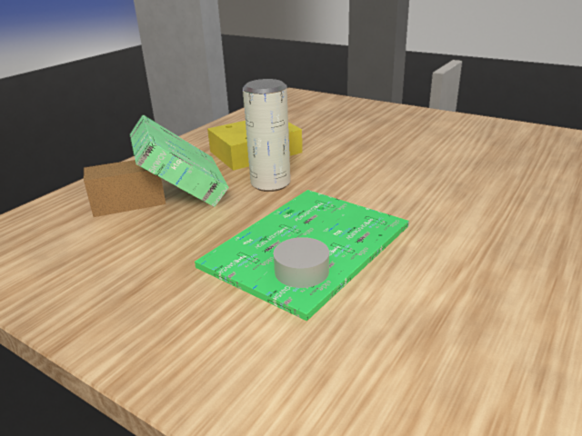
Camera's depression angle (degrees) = 30 deg
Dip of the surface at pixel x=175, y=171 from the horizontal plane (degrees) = 90 deg
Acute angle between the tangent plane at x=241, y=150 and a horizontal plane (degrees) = 90 deg
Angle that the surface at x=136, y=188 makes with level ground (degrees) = 90 deg
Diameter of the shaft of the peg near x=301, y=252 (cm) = 5.3 cm
